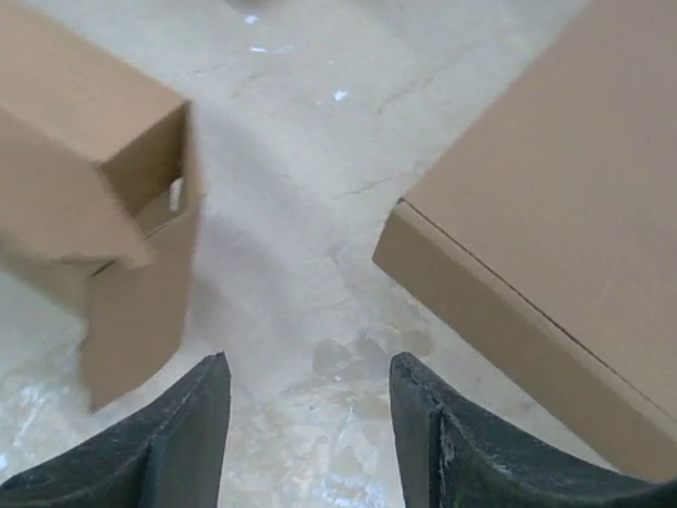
> Is the paper box at (24, 141) located on the left relative to the gripper in this image? Write 1 for yes and 0 for no.
1
> depth of the paper box at (24, 141)
Roughly is fine.
19 cm
